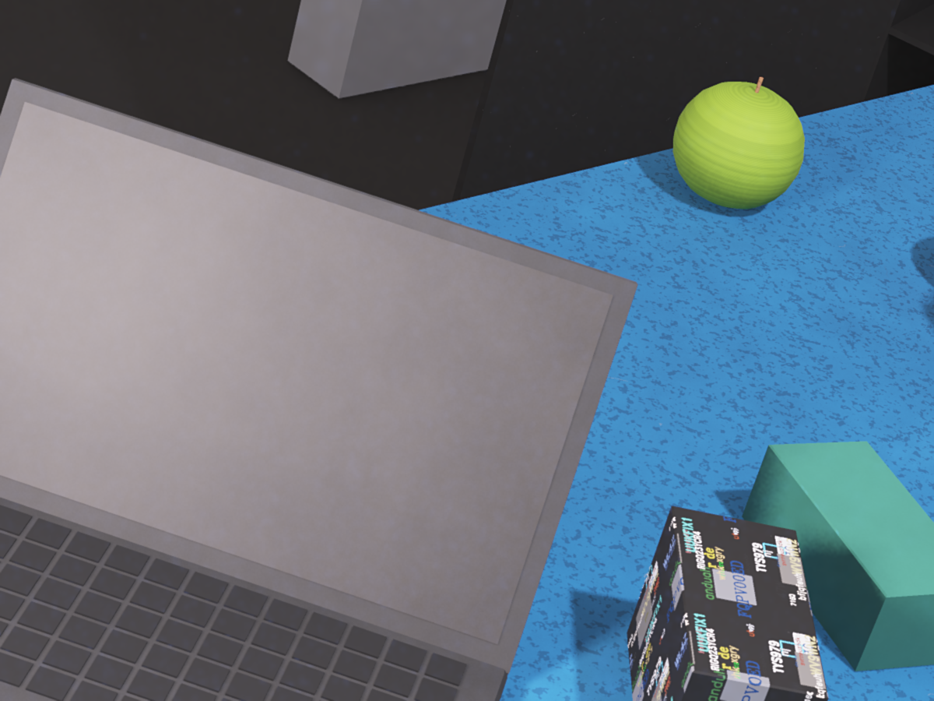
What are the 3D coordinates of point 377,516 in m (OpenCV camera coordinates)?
(-0.040, 0.075, 1.114)

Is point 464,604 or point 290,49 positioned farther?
point 290,49

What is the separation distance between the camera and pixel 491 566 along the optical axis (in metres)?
1.11

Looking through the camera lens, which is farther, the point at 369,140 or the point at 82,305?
the point at 369,140

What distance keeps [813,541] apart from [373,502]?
0.24 metres

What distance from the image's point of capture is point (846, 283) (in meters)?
1.53

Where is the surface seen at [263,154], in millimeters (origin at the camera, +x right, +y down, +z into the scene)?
(-278, -267, 3357)

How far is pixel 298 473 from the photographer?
43.95 inches

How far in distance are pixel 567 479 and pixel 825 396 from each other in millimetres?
342

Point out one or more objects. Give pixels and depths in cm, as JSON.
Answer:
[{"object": "block", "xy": [854, 548], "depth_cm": 119.5}]

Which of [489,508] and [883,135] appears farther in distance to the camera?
[883,135]

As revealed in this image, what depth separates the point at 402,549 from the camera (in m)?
1.11

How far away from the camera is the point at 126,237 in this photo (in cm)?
112.2

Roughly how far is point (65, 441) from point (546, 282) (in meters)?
0.23

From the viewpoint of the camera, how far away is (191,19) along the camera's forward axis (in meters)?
3.66

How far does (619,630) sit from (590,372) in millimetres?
142

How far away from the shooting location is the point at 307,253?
111.6 centimetres

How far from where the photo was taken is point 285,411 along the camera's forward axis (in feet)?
3.66
